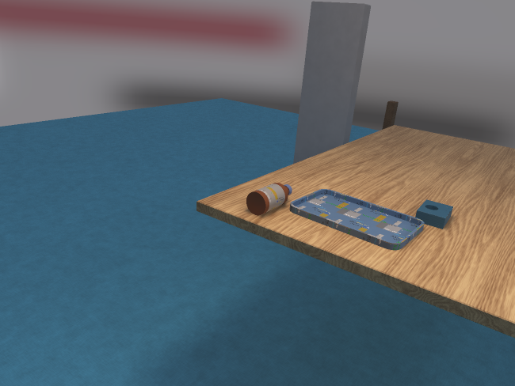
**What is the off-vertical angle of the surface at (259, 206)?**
0 degrees

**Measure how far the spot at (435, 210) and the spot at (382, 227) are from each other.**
164 millimeters

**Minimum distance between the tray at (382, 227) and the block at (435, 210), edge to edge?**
16 millimeters

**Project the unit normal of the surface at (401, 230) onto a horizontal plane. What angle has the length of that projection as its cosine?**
90 degrees

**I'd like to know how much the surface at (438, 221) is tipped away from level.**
90 degrees

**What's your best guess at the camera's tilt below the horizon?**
21 degrees

